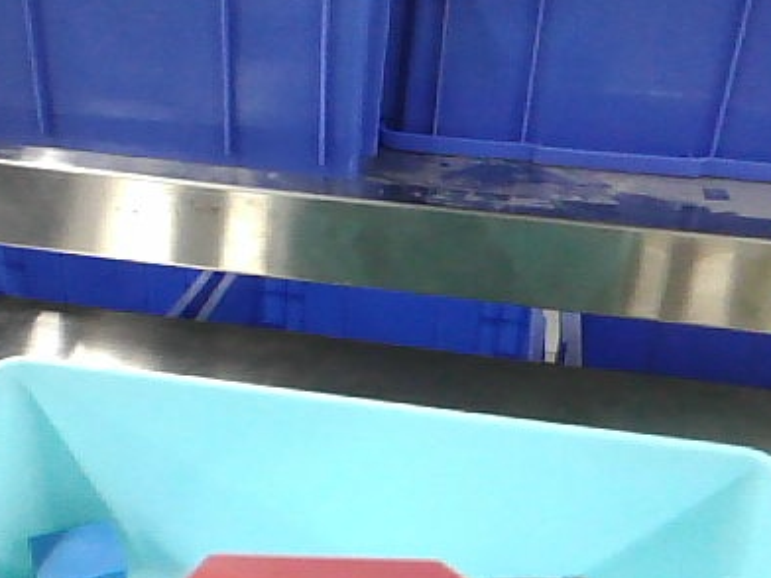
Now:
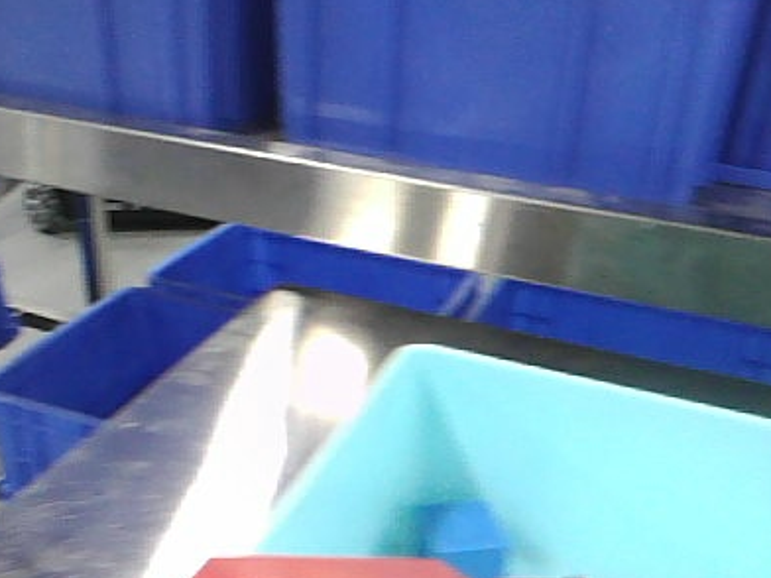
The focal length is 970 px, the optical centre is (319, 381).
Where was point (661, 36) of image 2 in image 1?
[302, 3]
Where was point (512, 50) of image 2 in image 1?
[156, 23]
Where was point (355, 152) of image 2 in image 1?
[10, 141]
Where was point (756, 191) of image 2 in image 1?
[428, 157]
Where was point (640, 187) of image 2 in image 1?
[308, 162]
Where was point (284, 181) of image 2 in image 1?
out of view
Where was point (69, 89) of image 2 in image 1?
out of view
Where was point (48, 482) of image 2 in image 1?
out of view
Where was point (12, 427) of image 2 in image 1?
out of view
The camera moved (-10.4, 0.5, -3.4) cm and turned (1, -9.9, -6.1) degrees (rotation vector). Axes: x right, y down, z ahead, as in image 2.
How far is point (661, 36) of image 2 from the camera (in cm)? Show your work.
Match in image 1: (302, 3)
Lens distortion: small
Corrected for the turn = (302, 3) rotated by (-1, 9.9, 6.1) degrees = (510, 26)
Shift in x = 510 - 661 = -151 px
Pixels from centre = 510 - 319 = 191 px
Depth = (focal length * move right - pixels from centre * move ahead) / shift = (970 * (-10.4) - 191 * (-3.4)) / (-151) = (-10088 - (-649.4)) / (-151) = -9438.6 / (-151) = 62.5 cm
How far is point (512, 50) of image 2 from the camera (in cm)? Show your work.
Match in image 1: (156, 23)
Lens distortion: small
Corrected for the turn = (156, 23) rotated by (-1, 9.9, 6.1) degrees = (363, 40)
Shift in x = 363 - 512 = -149 px
Pixels from centre = 363 - 319 = 44 px
Depth = (focal length * move right - pixels from centre * move ahead) / shift = (970 * (-10.4) - 44 * (-3.4)) / (-149) = (-10088 - (-149.6)) / (-149) = -9938.4 / (-149) = 66.7 cm
